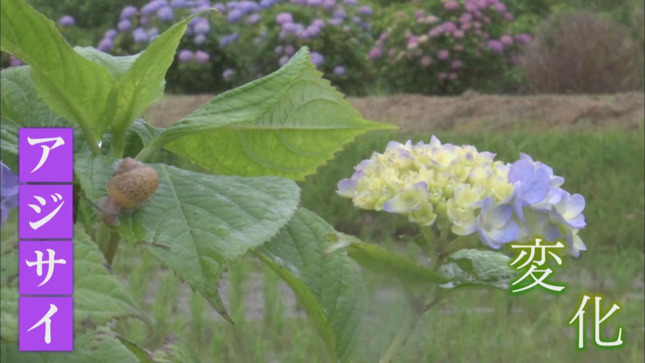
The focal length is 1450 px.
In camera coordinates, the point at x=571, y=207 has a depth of 76.0 cm.
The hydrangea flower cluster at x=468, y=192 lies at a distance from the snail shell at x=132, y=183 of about 18.0 cm.
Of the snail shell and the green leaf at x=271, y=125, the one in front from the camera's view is the snail shell.
